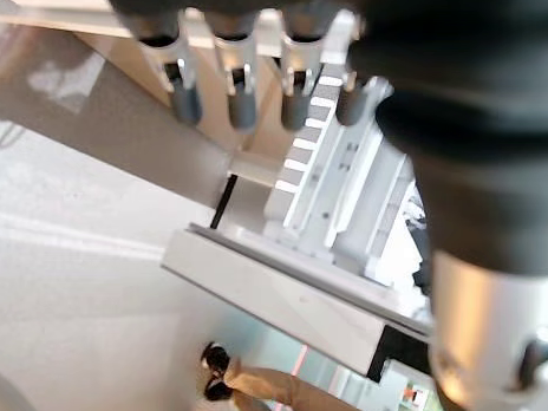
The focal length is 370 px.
From where the picture was taken, the surface at <319, 247> is about 40.5 cm away.
Of the surface at <149, 345> and the surface at <18, 76>, the one nearer the lens is the surface at <18, 76>.
The surface at <149, 345> lies at a distance from the surface at <2, 36> of about 98.3 cm.
In the real scene, the surface at <150, 194> and the surface at <52, 8> are separated by 56.9 cm, point to point.
Weighing the surface at <150, 194> against the surface at <52, 8> for camera distance, the nearer is the surface at <52, 8>.
From where the picture was taken, the surface at <36, 85> is about 73.8 cm away.
The distance between the lens and the surface at <2, 36> is 66.9 cm.
